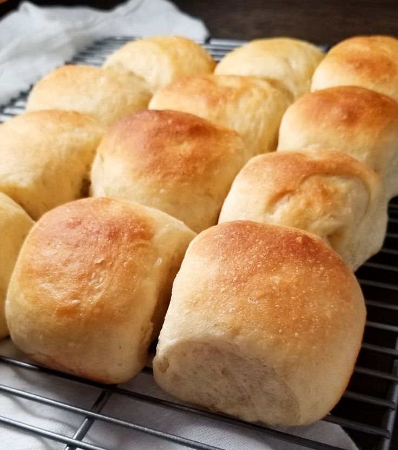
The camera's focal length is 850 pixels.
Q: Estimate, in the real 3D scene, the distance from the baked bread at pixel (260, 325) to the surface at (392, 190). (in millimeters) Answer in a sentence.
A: The distance separating the baked bread at pixel (260, 325) and the surface at (392, 190) is roughly 130 mm.
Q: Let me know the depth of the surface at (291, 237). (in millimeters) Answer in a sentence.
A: The distance from the camera to the surface at (291, 237) is 281 mm.
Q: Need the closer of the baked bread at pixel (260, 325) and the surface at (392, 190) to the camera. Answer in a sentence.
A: From the camera's viewpoint, the closer of the baked bread at pixel (260, 325) and the surface at (392, 190) is the baked bread at pixel (260, 325).
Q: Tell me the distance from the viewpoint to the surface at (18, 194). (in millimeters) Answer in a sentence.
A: Measured from the camera, the surface at (18, 194) is 335 mm away.
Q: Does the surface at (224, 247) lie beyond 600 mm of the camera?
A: No
